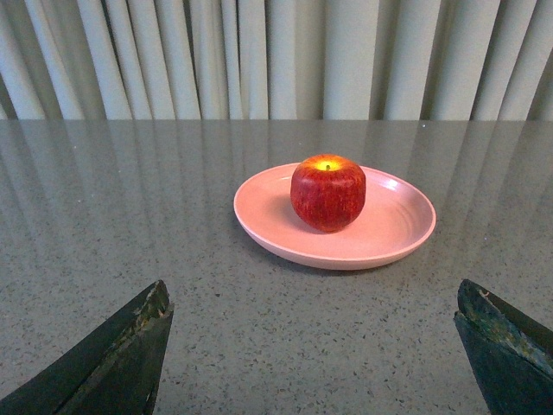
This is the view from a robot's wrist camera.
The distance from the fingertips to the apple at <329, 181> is 20.6 centimetres.
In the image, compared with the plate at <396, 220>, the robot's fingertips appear lower.
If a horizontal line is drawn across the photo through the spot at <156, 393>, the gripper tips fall above it.
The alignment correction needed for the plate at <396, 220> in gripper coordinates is 11.3 centimetres right and 11.3 centimetres down.
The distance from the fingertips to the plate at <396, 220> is 27.4 centimetres.
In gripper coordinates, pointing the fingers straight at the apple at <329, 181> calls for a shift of 3.7 centimetres right and 5.7 centimetres down.
